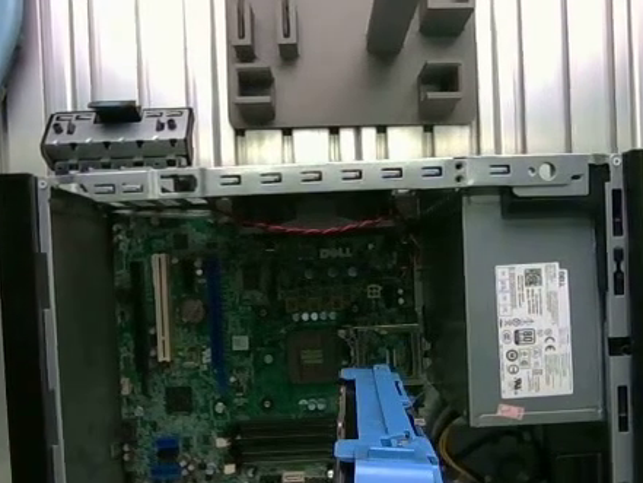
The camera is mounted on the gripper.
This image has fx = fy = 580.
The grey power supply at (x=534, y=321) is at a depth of 32.7 centimetres.
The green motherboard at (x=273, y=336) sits 46.9 centimetres from the camera.
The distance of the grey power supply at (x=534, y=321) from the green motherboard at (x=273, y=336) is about 21.8 centimetres.
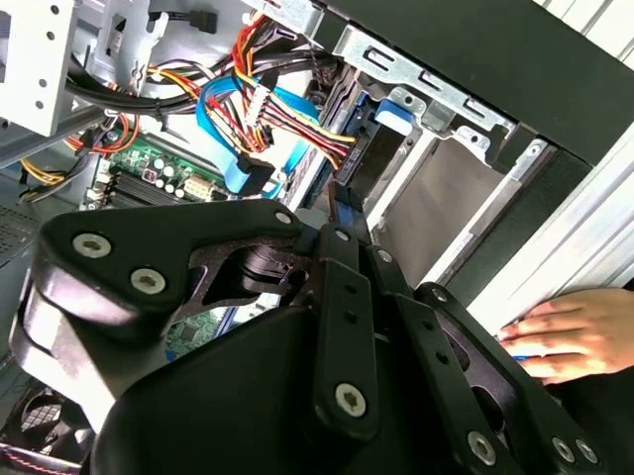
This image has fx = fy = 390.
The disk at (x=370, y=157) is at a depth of 18.8 centimetres.
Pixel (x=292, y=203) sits 20.8 centimetres from the camera.
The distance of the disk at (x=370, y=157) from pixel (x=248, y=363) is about 13.8 centimetres.
